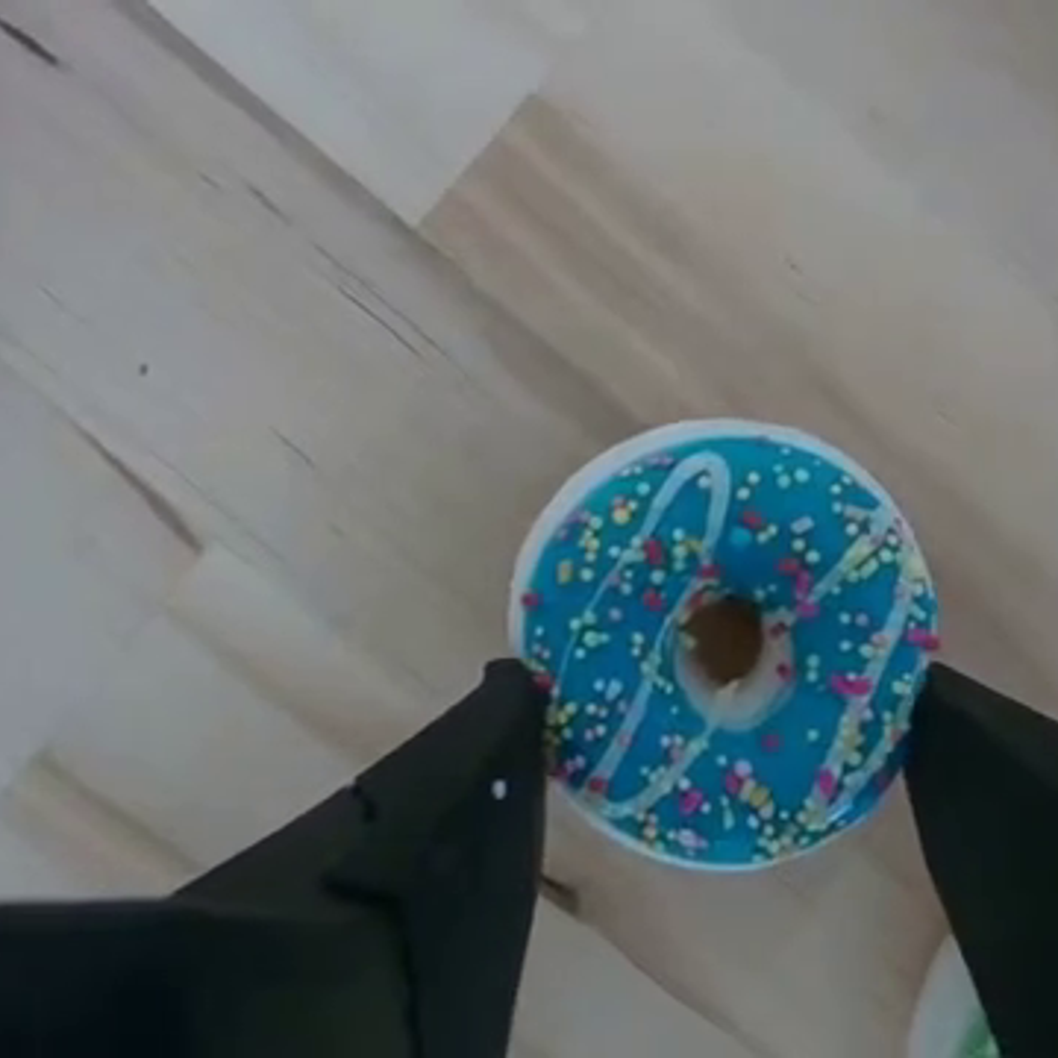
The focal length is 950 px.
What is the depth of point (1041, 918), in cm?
7.6
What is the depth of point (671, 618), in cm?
9.5
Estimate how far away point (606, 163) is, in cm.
11.0
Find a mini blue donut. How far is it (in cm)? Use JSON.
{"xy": [618, 648], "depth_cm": 9.5}
